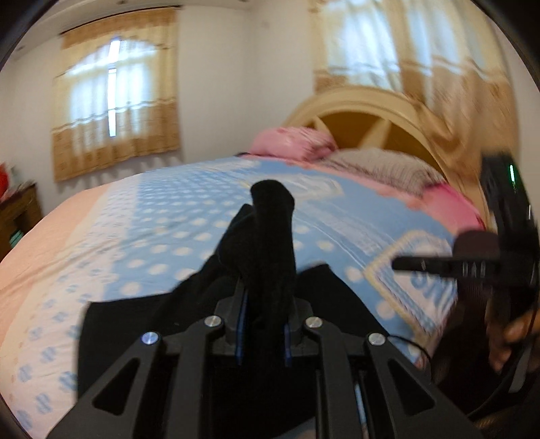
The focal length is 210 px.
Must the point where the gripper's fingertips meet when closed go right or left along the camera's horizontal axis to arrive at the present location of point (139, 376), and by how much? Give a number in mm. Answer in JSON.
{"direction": "left", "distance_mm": 39}

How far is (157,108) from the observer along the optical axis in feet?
5.65

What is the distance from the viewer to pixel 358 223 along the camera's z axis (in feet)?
1.35

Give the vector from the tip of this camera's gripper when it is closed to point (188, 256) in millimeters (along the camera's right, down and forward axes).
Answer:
(-124, 9, 192)

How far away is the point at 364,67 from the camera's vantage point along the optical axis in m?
0.95

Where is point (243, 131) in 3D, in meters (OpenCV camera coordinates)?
(-0.251, -1.232, 2.361)

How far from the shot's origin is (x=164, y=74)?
5.209 feet

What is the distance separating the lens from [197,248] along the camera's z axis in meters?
0.34

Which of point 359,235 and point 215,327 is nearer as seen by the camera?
point 215,327

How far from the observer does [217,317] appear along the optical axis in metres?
0.08

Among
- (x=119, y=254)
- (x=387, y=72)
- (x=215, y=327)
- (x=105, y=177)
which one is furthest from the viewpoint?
(x=105, y=177)

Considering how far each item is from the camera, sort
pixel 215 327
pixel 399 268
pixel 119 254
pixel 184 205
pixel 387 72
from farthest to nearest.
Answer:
pixel 387 72 > pixel 184 205 > pixel 119 254 > pixel 399 268 > pixel 215 327

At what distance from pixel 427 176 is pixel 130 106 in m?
2.54

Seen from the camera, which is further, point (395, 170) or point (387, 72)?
point (387, 72)

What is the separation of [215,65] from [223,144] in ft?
3.45

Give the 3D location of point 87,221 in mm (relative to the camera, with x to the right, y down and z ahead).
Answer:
(-567, -27, 487)

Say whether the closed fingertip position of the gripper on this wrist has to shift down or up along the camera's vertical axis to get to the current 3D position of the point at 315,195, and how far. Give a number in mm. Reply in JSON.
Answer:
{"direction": "up", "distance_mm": 138}

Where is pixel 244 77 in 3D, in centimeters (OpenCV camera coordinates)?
(-24.8, -191.6, 206.7)

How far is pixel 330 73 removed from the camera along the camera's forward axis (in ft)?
3.93

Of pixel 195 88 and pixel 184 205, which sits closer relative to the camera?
pixel 184 205

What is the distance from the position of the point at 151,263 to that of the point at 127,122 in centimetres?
216.3

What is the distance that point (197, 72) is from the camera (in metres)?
1.79

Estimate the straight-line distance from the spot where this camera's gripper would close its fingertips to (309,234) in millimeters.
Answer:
259

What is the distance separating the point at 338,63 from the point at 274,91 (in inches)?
36.02

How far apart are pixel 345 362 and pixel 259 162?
1.17 m

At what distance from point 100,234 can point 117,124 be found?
6.456ft

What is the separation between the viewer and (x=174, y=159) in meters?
2.09
